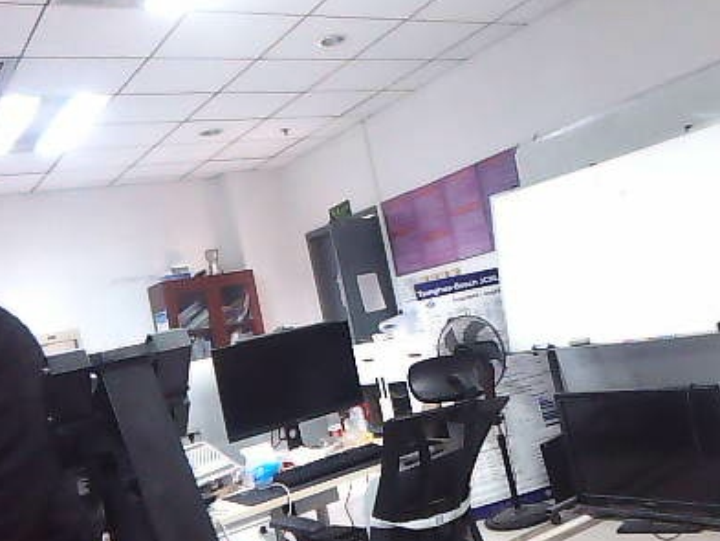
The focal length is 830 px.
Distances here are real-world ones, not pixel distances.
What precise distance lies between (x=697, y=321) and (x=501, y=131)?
1781mm

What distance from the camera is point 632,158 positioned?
3807 mm

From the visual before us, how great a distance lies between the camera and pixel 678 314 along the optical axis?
11.846 ft

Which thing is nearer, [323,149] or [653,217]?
[653,217]

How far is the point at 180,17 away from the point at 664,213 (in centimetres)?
226.8

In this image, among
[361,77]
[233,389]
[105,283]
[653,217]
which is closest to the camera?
[233,389]

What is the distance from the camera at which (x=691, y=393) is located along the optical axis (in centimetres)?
331.5

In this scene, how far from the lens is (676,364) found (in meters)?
3.726

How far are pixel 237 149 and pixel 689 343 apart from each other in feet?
10.832

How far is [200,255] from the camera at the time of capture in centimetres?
602.9

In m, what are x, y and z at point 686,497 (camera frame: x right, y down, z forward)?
(1.365, 0.953, 3.365)

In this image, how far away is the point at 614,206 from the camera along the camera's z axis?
390.9 cm

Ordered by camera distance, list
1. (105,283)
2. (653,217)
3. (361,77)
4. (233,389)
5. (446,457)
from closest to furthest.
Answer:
1. (446,457)
2. (233,389)
3. (653,217)
4. (361,77)
5. (105,283)

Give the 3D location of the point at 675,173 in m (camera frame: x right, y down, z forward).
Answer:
(1.401, -0.434, 3.621)

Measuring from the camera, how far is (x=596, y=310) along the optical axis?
4.037m

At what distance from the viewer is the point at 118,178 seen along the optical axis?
230.05 inches

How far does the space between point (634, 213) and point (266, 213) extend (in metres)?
3.201

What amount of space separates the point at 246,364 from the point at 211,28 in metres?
1.537

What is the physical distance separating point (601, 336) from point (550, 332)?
36.6 cm

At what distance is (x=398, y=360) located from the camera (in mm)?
4825

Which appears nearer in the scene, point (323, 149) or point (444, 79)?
point (444, 79)

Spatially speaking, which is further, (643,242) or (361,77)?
(361,77)

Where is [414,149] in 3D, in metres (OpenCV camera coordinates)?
(0.366, -0.801, 5.539)
